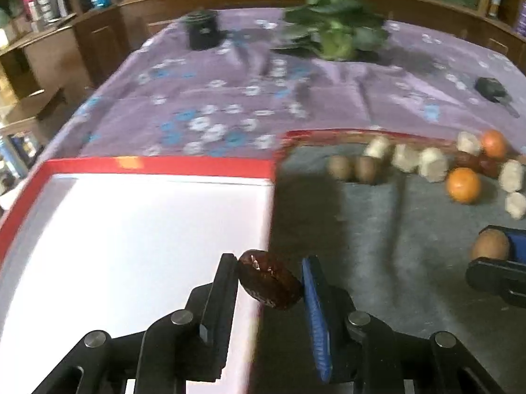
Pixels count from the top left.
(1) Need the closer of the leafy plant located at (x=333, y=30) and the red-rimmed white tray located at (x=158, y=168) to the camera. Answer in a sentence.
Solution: In the depth comparison of the leafy plant located at (x=333, y=30) and the red-rimmed white tray located at (x=158, y=168), the closer one is the red-rimmed white tray.
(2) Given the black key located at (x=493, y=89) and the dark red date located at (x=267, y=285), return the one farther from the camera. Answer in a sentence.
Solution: Of the black key located at (x=493, y=89) and the dark red date located at (x=267, y=285), the one sitting further away is the black key.
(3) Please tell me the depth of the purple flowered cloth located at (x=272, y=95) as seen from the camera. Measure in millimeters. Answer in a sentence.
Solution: The purple flowered cloth located at (x=272, y=95) has a depth from the camera of 345 millimeters.
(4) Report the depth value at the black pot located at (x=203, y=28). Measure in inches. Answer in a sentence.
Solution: The estimated depth of the black pot located at (x=203, y=28) from the camera is 16.9 inches.
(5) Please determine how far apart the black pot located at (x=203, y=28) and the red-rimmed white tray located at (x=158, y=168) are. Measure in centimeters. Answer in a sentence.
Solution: The estimated distance from the red-rimmed white tray located at (x=158, y=168) to the black pot located at (x=203, y=28) is 32.0 centimeters.
